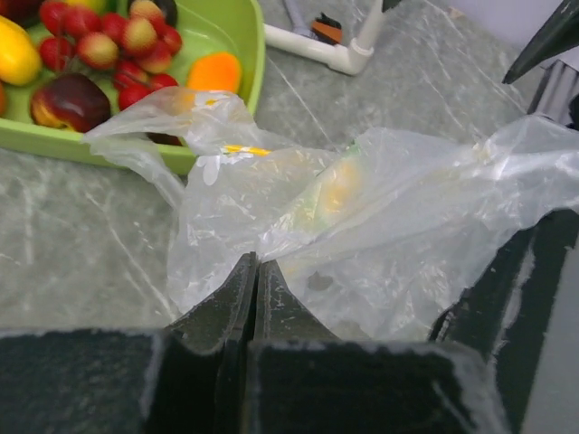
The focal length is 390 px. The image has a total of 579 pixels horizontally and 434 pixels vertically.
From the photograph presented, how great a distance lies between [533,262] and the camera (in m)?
0.513

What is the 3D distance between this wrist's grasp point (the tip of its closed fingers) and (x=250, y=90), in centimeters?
31.7

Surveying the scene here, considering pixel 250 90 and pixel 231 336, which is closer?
pixel 231 336

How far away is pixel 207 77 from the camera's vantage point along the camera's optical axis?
1.456ft

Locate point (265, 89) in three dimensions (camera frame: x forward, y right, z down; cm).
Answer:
(52.9, -3.3, -17.3)

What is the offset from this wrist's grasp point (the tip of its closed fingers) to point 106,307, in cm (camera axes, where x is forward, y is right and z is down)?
(20.8, -16.0, 6.6)

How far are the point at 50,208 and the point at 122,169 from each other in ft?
0.267

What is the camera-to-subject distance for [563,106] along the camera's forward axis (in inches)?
27.33

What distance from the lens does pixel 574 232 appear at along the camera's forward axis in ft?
1.833

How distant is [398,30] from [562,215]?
390 millimetres

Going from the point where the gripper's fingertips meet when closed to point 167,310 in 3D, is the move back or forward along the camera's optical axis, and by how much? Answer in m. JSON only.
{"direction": "forward", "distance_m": 0.222}

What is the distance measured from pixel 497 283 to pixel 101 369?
533mm

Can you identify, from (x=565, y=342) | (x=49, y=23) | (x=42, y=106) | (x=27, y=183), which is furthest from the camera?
(x=565, y=342)

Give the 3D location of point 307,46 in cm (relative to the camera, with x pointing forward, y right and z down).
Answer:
(55.2, 2.5, -24.1)

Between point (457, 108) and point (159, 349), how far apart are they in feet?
2.197

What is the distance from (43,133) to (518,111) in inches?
26.97

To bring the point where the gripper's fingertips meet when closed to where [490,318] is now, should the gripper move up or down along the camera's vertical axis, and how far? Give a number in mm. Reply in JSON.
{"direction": "down", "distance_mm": 101}

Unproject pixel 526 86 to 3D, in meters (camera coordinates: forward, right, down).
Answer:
(0.697, 0.419, -0.231)

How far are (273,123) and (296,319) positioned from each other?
44.5cm

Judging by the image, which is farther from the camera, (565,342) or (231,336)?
(565,342)

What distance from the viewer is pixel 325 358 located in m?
0.033

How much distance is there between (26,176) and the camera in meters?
0.390

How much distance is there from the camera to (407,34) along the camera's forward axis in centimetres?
66.9

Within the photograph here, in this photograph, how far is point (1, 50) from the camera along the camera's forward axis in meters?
0.390

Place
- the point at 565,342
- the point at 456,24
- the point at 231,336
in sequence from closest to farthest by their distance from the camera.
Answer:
the point at 231,336, the point at 565,342, the point at 456,24

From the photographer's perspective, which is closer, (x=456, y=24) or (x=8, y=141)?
(x=8, y=141)

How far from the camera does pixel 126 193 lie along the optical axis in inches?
16.17
